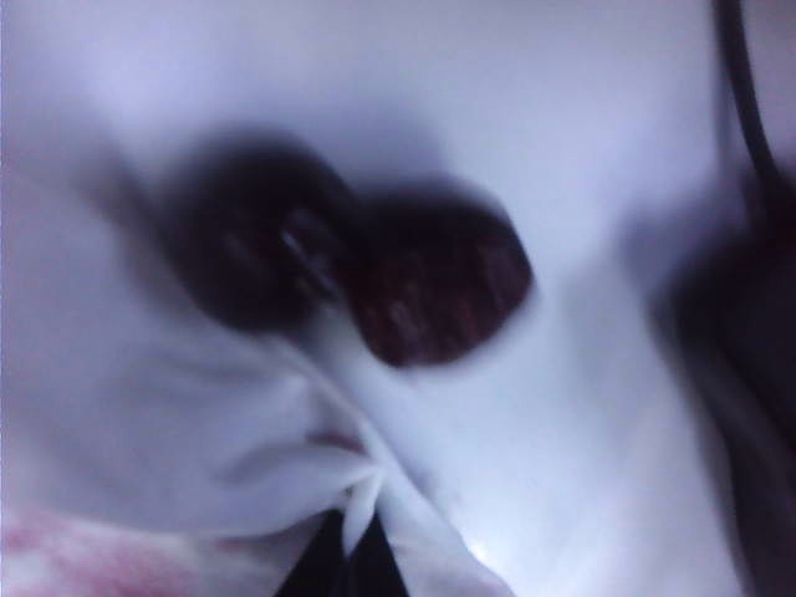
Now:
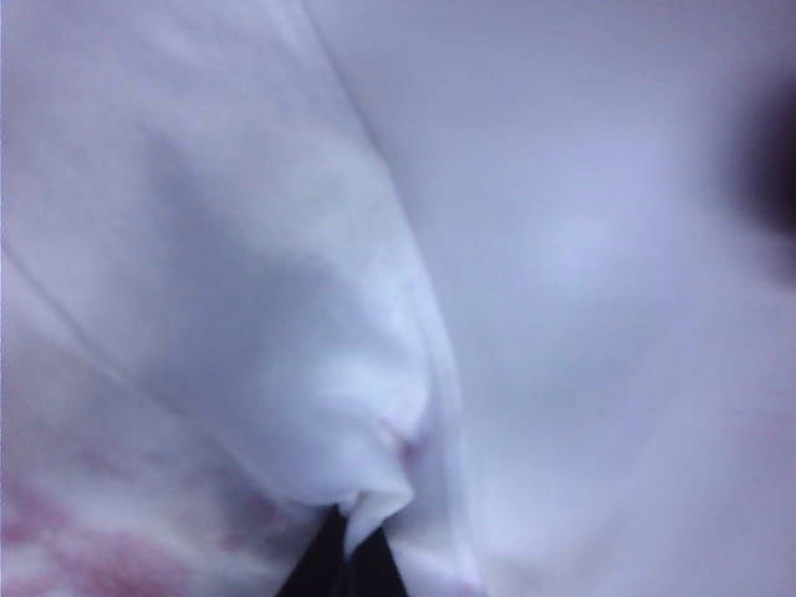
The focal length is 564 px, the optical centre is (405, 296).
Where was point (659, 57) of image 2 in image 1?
out of view
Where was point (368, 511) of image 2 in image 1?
moved
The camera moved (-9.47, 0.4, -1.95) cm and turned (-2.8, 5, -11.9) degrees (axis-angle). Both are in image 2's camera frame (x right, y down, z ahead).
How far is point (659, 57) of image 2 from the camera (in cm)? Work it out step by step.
In image 1: out of view, so can't triangulate
Estimated depth ≈ 8.0 cm
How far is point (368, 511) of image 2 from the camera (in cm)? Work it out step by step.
In image 1: it moved, so can't triangulate
Estimated depth ≈ 9.3 cm
